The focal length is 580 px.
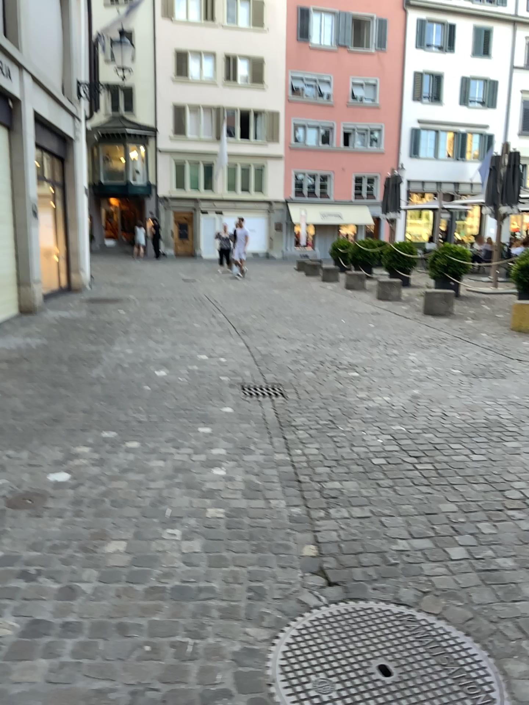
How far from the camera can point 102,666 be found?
177 cm

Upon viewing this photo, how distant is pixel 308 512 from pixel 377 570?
1.83 feet

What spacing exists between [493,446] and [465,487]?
2.41 feet

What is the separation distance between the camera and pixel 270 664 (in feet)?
5.99

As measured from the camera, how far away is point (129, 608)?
6.72 ft

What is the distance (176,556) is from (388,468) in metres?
1.46

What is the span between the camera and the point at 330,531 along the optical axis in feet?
8.72

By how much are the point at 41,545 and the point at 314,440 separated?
190cm

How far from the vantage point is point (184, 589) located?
7.15ft

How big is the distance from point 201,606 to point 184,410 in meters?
2.37

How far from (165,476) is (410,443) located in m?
1.59

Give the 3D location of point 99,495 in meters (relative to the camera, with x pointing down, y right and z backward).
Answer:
(0.76, -0.82, -2.92)

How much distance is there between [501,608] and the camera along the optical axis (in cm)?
208

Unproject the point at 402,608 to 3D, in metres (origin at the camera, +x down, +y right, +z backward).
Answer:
(0.95, 0.50, -2.11)

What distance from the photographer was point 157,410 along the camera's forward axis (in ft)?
14.3

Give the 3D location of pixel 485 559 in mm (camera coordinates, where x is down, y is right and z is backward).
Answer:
(877, 906, -2387)

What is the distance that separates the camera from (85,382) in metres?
4.89

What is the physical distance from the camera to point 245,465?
11.2 ft
